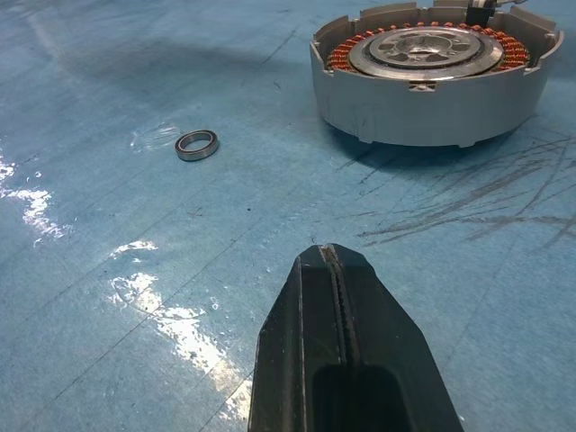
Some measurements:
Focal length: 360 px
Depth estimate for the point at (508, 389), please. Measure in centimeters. ~10 cm
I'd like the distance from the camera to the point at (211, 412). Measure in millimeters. ~104 mm
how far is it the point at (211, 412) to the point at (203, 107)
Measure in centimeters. ~19 cm
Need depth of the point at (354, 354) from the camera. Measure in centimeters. ~6 cm
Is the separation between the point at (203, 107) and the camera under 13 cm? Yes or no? no
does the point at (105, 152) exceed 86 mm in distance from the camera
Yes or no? yes
